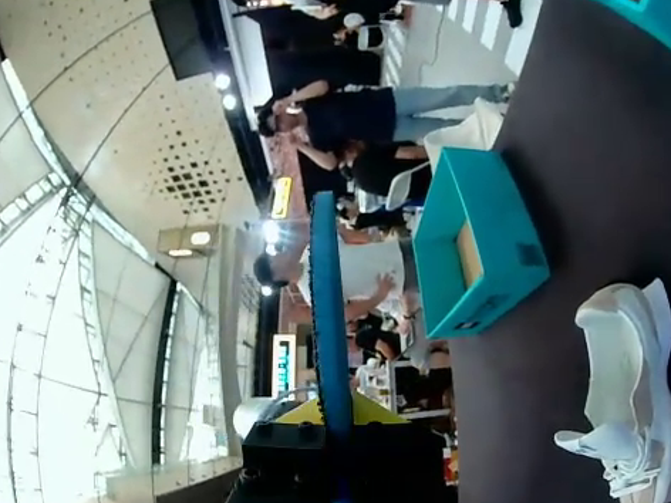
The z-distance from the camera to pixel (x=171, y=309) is 5.56 meters.
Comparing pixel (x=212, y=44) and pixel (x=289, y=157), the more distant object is pixel (x=289, y=157).
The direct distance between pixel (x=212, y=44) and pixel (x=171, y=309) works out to 5.26 meters.
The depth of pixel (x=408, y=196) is 2.14 meters.
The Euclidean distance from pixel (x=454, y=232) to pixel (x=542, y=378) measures 0.50 meters.
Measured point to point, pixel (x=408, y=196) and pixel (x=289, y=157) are 5.37 meters apart.
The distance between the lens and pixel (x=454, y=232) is 0.82 meters.
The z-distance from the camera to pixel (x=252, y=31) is 4.16 meters.
